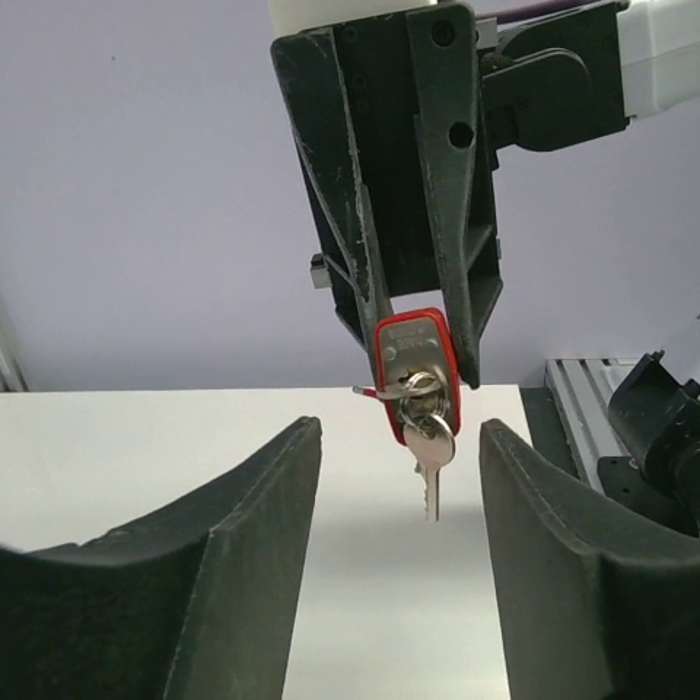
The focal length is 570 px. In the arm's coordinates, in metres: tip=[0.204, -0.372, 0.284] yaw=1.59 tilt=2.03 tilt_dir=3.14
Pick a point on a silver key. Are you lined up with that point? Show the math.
Silver key: at (429, 438)
Spot straight below the gripper: (397, 428)
Gap right in the picture: about 0.008 m
Gap up in the picture: about -0.010 m
Picture right, in the arm's axes = (cos(yaw), sin(yaw)) = (cos(1.59), sin(1.59)) = (-0.019, 1.000)
Picture up, in the arm's axes = (-sin(yaw), cos(yaw)) = (-1.000, -0.019)
Move = gap right * picture right + gap up * picture up = 0.008 * (-0.019, 1.000) + (-0.010) * (-1.000, -0.019) = (0.010, 0.008) m
Target = tip + move = (0.204, -0.372) + (0.010, 0.008) = (0.214, -0.364) m
Distance to move = sqrt(0.010^2 + 0.008^2) = 0.013 m
Lined up (within 0.02 m)? 0.013 < 0.02, so yes
